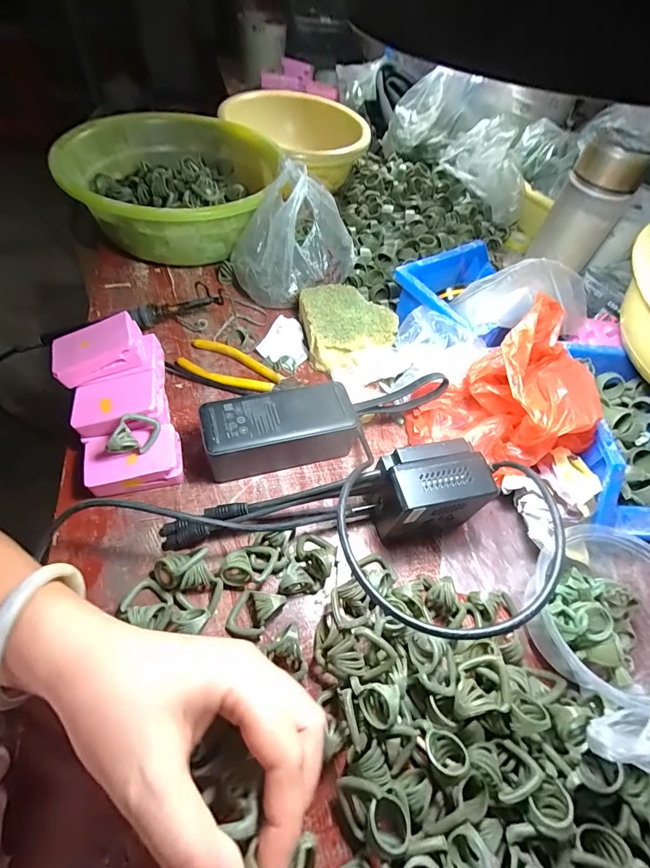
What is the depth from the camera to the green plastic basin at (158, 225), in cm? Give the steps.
Edges: (48, 168), (279, 168)
Physical size parallel to the image plane ~ 29.2 cm
Size in the image = 279 - 48 = 231 px
Focal length ~ 400 px
Distance from the camera = focal length * physical size / size in the image = 400 * 29.2 / 231 = 50.6 cm
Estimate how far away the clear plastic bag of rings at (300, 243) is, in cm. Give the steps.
Edges: (323, 184), (256, 303)
Physical size parallel to the image plane ~ 15.5 cm
Size in the image = sqrt((323 - 256)**2 + (303 - 184)**2) = 137 px
Distance from the camera = focal length * physical size / size in the image = 400 * 15.5 / 137 = 45.3 cm
